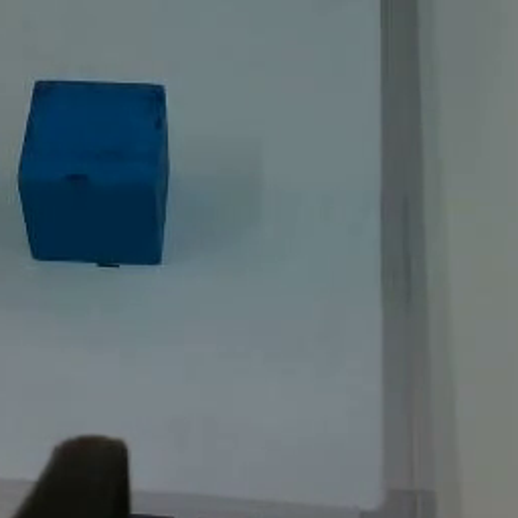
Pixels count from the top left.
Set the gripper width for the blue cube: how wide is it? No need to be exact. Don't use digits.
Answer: two inches
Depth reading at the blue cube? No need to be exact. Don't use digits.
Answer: seventeen inches
